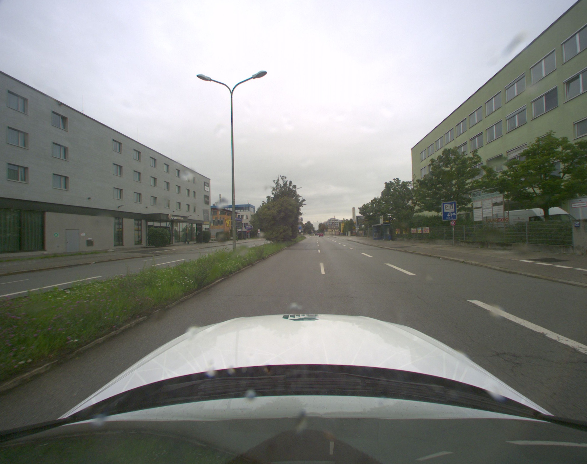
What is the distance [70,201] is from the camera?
76.9ft

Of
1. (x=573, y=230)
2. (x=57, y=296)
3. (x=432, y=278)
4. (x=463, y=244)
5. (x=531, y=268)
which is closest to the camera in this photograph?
(x=57, y=296)

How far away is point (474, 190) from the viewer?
17.5 metres

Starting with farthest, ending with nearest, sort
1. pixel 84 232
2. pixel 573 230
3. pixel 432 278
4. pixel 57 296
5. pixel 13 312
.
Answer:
pixel 84 232, pixel 573 230, pixel 432 278, pixel 57 296, pixel 13 312

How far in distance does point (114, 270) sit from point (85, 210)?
2059 centimetres

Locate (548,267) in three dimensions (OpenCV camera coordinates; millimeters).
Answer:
(9838, 1413, 8604)

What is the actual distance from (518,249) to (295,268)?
14.0 metres

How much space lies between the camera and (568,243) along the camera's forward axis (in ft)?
36.9

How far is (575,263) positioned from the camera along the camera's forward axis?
884 cm

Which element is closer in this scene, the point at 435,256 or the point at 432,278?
the point at 432,278

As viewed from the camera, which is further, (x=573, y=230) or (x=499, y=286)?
(x=573, y=230)

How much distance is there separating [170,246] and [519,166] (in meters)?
37.6

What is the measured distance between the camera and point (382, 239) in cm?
3736

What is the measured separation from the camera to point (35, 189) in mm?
20461

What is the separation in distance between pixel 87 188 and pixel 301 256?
27.5m

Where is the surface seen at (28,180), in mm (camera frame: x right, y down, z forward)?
(-24623, -4505, 20109)

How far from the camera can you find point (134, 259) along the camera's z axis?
18.1 m

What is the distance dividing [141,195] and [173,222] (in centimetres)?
822

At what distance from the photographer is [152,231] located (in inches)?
1161

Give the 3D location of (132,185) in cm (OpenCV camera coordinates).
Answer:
(-2363, -645, 3151)

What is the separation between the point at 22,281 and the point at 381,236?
38.6 metres

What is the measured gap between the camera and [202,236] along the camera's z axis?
42.2 meters

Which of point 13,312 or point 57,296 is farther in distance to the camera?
point 57,296
